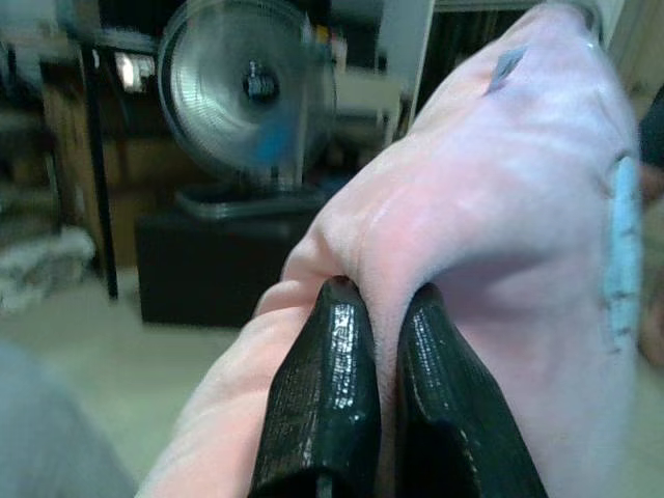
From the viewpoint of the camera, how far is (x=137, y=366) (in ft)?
3.07

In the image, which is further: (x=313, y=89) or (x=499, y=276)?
(x=313, y=89)

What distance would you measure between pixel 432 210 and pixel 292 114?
1.01 metres

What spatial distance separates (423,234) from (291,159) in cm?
102.3

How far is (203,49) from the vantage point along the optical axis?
94.9 cm

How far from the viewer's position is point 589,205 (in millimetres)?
137

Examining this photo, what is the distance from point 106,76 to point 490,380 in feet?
3.89

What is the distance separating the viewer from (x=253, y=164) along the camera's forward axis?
40.56 inches

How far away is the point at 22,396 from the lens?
40.9 cm

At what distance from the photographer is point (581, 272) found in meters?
0.13

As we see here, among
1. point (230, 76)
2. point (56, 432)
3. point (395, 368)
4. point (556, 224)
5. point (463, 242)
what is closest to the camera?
point (395, 368)

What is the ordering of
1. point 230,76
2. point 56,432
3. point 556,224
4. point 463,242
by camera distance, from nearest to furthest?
point 463,242, point 556,224, point 56,432, point 230,76

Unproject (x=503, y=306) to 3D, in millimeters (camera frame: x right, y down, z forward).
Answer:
(44, 15, 112)

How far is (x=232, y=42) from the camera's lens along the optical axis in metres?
0.97

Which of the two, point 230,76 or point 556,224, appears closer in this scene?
point 556,224

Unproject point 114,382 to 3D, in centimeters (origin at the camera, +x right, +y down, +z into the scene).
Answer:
(-46.5, 28.0, 89.1)

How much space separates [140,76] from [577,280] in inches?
45.34

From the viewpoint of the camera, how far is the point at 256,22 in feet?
3.27

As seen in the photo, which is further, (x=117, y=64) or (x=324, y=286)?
(x=117, y=64)

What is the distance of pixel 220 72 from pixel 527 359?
3.300ft

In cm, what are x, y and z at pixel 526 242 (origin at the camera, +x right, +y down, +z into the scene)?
(5.0, -0.2, 11.2)

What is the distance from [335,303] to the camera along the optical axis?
0.245ft

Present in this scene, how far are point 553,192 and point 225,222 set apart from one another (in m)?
0.92
